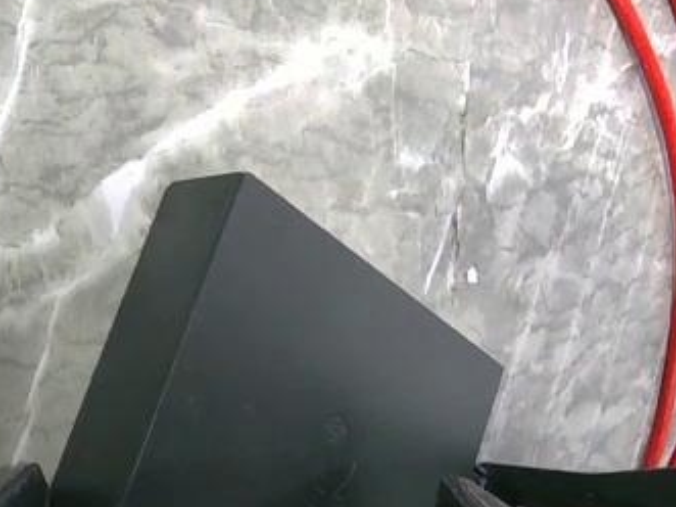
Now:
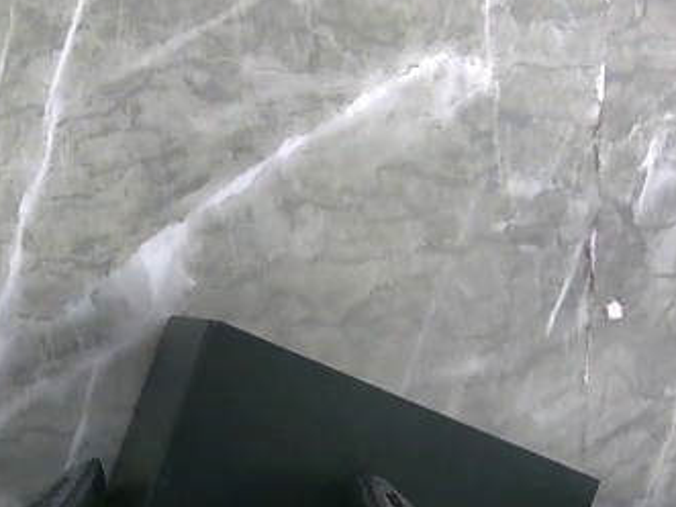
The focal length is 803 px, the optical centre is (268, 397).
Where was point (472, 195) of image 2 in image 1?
[374, 162]
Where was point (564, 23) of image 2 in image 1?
[443, 20]
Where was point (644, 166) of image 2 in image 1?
[494, 153]
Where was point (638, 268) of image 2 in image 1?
[488, 241]
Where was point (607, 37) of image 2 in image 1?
[472, 38]
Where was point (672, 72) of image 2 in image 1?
[515, 75]
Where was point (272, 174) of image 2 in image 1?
[218, 123]
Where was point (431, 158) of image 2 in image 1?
[344, 125]
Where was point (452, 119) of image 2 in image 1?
[360, 92]
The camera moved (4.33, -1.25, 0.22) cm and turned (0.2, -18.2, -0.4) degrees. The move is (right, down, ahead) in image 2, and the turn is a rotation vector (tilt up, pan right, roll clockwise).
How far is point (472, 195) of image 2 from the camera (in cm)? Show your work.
In image 1: (374, 162)
Lens distortion: small
With the camera's turn undone = (374, 162) rotated by (-0.2, 18.2, 0.4) degrees = (656, 143)
Shift in x = 656 - 472 = 184 px
Pixels from centre = 656 - 268 = 388 px
Depth = (focal length * move right - pixels from centre * move ahead) / shift = (803 * 4.33 - 388 * 0.22) / 184 = (3476.99 - 85.36) / 184 = 3391.63 / 184 = 18.4 cm
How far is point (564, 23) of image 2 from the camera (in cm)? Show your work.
In image 1: (443, 20)
Lens distortion: small
With the camera's turn undone = (443, 20) rotated by (-0.2, 18.2, 0.4) degrees = (743, -25)
Shift in x = 743 - 564 = 179 px
Pixels from centre = 743 - 268 = 475 px
Depth = (focal length * move right - pixels from centre * move ahead) / shift = (803 * 4.33 - 475 * 0.22) / 179 = (3476.99 - 104.5) / 179 = 3372.49 / 179 = 18.8 cm
